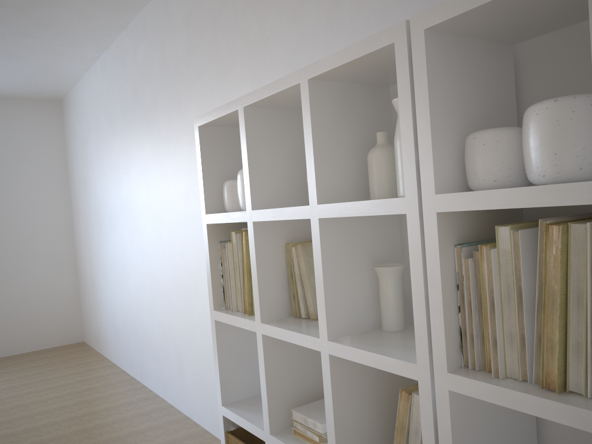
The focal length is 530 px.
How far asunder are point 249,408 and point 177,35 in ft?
7.25

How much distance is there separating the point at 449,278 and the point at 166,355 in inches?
119

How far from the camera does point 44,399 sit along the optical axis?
4163mm

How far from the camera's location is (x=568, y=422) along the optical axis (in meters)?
0.98

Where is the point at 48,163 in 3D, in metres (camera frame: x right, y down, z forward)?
(-2.79, -0.66, 6.00)

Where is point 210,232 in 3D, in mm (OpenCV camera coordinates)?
(-363, 43, 2243)

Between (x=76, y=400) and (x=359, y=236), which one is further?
(x=76, y=400)

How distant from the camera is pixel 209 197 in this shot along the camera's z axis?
7.37 feet

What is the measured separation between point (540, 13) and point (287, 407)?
1.51 metres

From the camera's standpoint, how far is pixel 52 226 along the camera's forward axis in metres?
6.00

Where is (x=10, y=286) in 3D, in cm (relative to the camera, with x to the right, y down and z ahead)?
(-310, 70, 575)

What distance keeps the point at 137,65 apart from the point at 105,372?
8.96 feet

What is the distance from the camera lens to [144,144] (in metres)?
3.86

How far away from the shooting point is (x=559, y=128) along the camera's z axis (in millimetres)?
1004

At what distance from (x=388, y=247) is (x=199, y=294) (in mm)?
1787

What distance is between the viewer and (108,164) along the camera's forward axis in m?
4.69

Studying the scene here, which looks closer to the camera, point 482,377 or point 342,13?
point 482,377

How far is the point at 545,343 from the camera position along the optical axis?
1.05 meters

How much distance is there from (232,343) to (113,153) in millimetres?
2805

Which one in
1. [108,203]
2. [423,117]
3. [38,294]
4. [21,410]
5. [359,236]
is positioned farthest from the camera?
[38,294]

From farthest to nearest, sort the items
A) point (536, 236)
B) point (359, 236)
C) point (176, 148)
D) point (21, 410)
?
point (21, 410) → point (176, 148) → point (359, 236) → point (536, 236)

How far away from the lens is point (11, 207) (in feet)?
18.9

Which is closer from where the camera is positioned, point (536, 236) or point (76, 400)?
point (536, 236)
